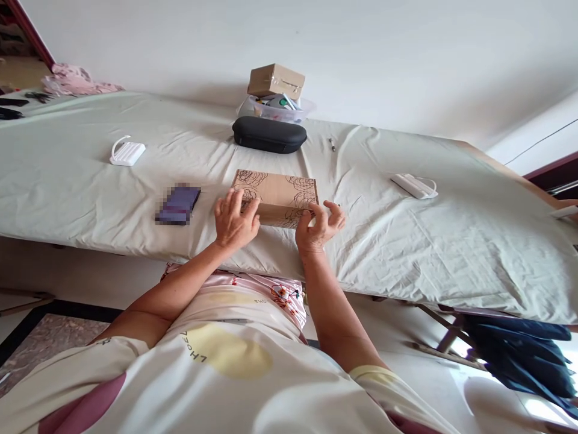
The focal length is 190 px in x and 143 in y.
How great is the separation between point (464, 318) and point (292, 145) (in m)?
1.040

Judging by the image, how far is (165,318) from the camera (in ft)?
0.863

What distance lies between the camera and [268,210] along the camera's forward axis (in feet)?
1.374

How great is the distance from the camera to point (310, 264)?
0.414m

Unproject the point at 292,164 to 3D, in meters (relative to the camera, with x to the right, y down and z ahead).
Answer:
(0.006, -0.262, 0.750)

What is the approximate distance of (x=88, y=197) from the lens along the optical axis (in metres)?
0.379

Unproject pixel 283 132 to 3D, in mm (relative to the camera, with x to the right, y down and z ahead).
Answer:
(-25, -407, 721)

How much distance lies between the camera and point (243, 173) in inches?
18.28

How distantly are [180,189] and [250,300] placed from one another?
0.409 meters

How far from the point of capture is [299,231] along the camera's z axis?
1.379 ft

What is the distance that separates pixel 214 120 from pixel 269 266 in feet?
3.159

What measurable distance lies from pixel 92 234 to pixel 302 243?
1.540ft

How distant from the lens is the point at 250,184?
440mm

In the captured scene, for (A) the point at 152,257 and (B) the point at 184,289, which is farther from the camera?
(A) the point at 152,257

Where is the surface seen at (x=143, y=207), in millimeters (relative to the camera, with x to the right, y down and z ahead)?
(-372, -32, 414)

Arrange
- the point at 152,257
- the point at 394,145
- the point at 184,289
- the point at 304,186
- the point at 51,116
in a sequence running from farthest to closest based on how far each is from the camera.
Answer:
the point at 394,145 → the point at 51,116 → the point at 304,186 → the point at 152,257 → the point at 184,289

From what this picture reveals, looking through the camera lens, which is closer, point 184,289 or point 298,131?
point 184,289

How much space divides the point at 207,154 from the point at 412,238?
29.07 inches

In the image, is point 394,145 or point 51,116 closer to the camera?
point 51,116

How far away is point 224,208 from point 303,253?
0.208 metres

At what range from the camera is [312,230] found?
405mm

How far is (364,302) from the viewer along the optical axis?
1.034 metres

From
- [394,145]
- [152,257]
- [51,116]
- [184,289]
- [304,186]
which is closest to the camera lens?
[184,289]
